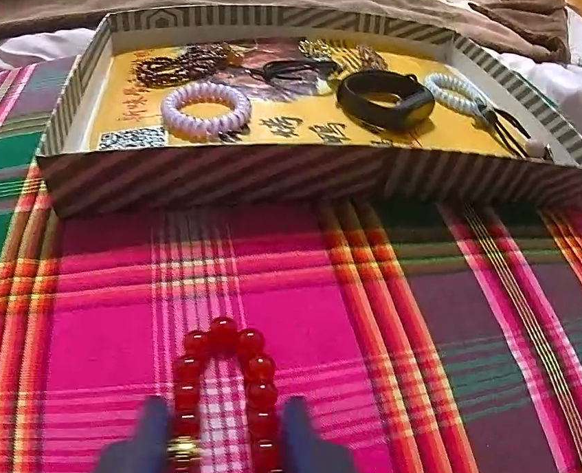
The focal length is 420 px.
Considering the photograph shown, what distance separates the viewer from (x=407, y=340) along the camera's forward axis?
0.497 ft

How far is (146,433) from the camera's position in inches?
3.48

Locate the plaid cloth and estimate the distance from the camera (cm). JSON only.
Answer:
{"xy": [474, 341], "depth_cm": 15.5}

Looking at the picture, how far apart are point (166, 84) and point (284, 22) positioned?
142mm

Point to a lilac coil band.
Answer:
[206, 107]

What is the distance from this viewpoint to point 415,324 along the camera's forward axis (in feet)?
0.517

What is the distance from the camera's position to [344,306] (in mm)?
159

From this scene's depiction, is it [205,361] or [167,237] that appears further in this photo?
[167,237]

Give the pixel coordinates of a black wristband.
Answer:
(385,97)

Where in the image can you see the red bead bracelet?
[227, 437]

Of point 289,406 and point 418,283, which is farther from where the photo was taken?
point 418,283

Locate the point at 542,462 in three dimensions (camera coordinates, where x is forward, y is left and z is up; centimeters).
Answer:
(12.1, -9.8, -7.7)

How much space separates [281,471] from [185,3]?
637mm

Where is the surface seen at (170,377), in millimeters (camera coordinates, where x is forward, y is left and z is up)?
(128, 39, -46)

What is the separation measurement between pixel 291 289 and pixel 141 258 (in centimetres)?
6.1

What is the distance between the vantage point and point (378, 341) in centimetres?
15.0

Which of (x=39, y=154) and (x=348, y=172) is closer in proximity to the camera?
(x=39, y=154)

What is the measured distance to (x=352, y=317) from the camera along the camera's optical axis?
0.155 meters

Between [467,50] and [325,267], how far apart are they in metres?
0.314

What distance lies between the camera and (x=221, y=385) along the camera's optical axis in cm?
12.9

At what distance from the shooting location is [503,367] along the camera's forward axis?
149 millimetres
